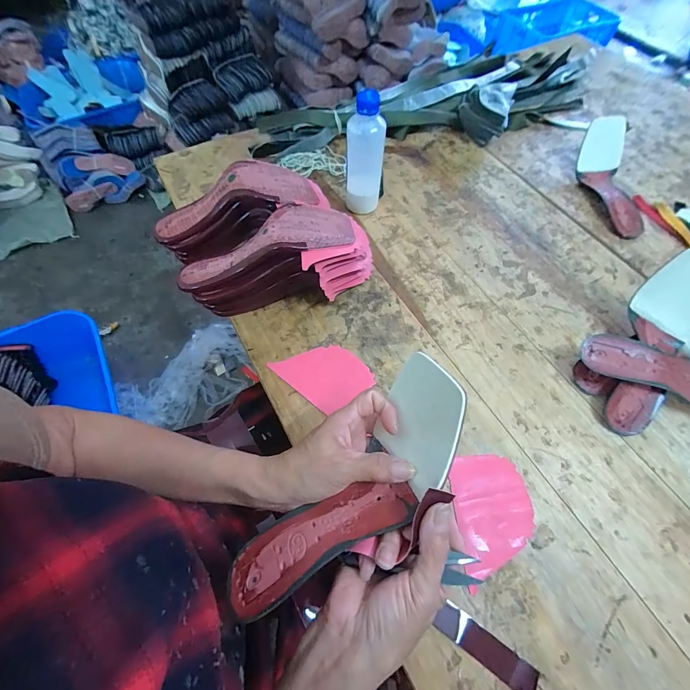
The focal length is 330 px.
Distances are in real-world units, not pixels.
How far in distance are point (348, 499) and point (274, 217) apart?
33.5 centimetres

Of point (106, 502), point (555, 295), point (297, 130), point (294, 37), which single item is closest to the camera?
point (106, 502)

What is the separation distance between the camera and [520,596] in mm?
337

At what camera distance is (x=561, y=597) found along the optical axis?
0.337m

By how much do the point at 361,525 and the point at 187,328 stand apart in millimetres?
1164

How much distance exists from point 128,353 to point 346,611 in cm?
125.6

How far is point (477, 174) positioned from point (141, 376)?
116.7 centimetres

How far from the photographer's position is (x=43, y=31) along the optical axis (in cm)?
179.6

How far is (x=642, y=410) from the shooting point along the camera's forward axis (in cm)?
41.9

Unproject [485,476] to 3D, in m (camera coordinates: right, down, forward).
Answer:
(0.165, 0.155, 0.386)

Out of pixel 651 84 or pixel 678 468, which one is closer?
pixel 678 468

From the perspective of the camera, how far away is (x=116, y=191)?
4.796 ft

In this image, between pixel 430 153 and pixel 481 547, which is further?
pixel 430 153

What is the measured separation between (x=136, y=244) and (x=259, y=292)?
51.12 inches

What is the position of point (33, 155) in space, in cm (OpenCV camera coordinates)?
(-143.3, -87.2, 151.3)

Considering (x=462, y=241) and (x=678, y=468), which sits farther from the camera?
(x=462, y=241)

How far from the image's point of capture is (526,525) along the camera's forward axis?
0.365 meters

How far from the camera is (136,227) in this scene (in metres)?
1.474

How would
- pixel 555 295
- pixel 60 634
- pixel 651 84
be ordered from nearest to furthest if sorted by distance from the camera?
pixel 60 634 < pixel 555 295 < pixel 651 84

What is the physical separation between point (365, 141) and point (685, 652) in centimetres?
69.2

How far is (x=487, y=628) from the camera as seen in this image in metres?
0.322

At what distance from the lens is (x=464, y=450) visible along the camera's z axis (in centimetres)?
39.9

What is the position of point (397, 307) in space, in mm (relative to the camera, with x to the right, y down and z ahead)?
(80, -56, 498)
